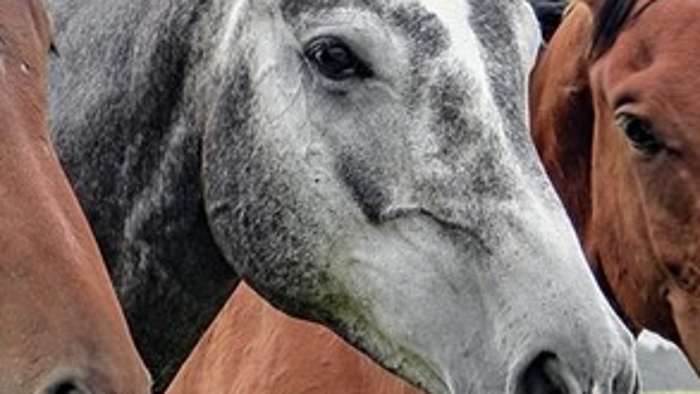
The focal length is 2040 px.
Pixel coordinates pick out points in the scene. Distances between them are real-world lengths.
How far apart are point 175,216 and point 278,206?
0.40 m

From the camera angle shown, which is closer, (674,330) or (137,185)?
(137,185)

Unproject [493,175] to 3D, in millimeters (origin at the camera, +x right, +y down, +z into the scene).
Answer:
(337, -51, 4811)

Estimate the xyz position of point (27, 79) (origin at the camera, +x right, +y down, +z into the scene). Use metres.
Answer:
(-0.66, -0.24, 4.17)

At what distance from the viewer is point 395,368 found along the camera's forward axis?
16.4 ft

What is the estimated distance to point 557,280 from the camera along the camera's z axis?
461 cm

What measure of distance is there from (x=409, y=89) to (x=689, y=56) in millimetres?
1879

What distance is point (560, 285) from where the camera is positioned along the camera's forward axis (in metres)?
4.61

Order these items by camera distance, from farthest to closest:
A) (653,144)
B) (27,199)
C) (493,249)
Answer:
(653,144)
(493,249)
(27,199)

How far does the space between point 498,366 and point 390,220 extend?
19.1 inches

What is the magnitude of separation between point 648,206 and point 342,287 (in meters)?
1.77

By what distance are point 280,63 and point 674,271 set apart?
1.85 m

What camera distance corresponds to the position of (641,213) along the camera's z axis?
6557 mm

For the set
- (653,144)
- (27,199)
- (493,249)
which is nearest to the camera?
(27,199)

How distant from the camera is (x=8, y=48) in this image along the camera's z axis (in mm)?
4157

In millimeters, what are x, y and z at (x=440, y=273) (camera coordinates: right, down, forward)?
(214, 180, 4830)

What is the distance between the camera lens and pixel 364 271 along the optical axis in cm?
497

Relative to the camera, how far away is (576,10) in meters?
7.32

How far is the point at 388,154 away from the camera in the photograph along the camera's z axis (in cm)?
493

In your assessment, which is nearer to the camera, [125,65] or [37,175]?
[37,175]

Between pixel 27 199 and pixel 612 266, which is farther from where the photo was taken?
pixel 612 266

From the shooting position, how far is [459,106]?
4867 mm

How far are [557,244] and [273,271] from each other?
783 mm
